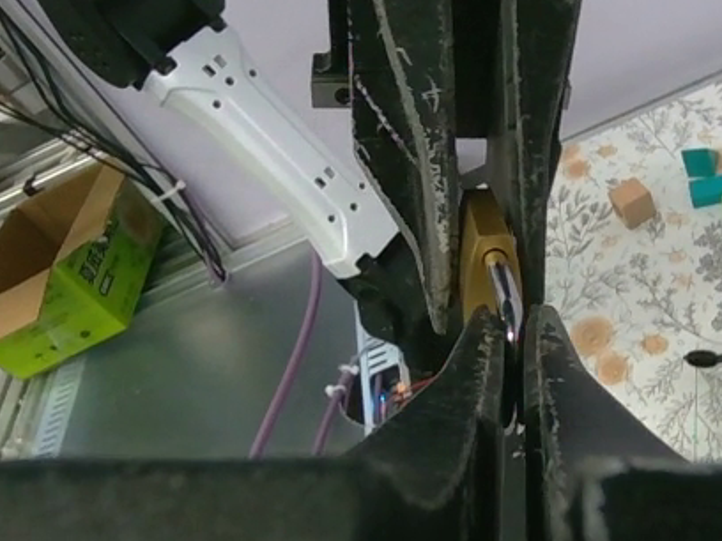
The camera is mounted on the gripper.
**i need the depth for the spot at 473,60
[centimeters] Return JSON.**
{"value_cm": 20.4}

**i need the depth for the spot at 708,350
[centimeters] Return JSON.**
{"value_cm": 53.6}

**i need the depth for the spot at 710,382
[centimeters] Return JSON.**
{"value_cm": 53.2}

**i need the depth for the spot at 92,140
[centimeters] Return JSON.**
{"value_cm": 85.0}

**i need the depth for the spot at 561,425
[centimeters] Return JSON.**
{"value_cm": 8.4}

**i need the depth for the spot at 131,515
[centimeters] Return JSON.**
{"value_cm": 3.6}

